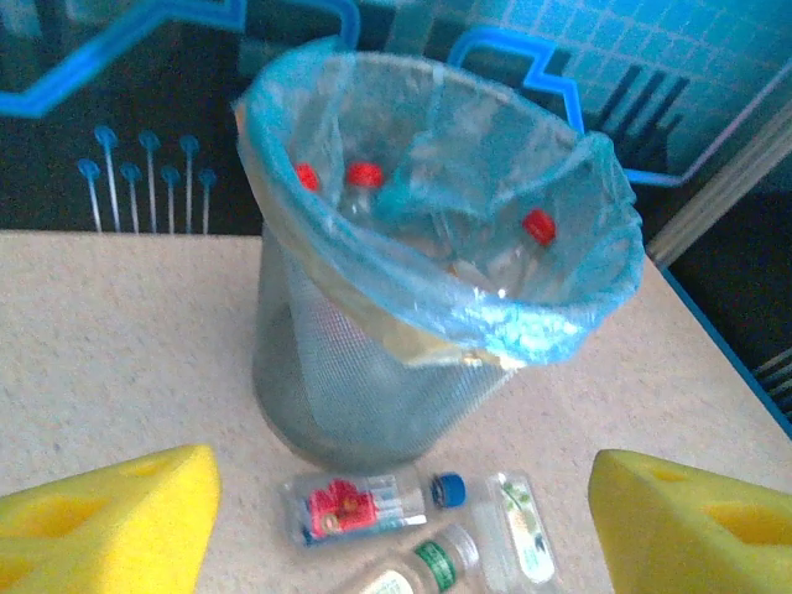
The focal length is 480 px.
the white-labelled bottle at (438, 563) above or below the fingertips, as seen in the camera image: Below.
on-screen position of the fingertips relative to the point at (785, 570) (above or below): Above.
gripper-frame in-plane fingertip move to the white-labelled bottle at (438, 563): Right 0.029 m and down 0.284 m.
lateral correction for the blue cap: Right 0.042 m.
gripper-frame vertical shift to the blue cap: Down 0.275 m.
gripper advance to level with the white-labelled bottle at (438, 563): 0.172 m.
